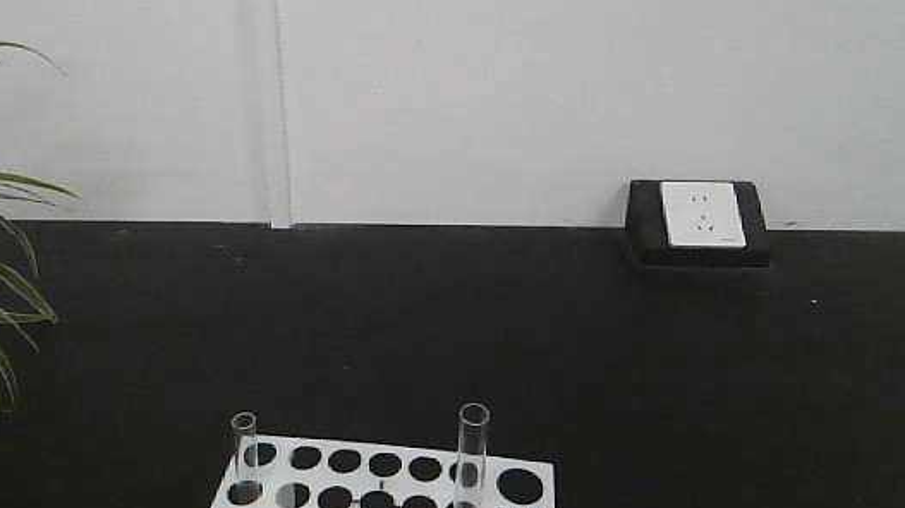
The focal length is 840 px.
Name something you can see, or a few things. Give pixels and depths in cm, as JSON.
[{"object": "black white power socket", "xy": [672, 223], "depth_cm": 98.7}]
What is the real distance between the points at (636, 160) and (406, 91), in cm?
29.1
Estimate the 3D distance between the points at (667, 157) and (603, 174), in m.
0.08
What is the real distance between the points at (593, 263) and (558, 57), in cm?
24.6
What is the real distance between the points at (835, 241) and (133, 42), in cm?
87.8
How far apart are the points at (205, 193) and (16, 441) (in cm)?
39.4
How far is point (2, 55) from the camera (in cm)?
100.3
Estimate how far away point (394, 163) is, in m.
1.04
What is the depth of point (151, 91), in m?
1.01
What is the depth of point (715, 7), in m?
0.95
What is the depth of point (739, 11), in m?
0.95
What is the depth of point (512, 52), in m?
0.97
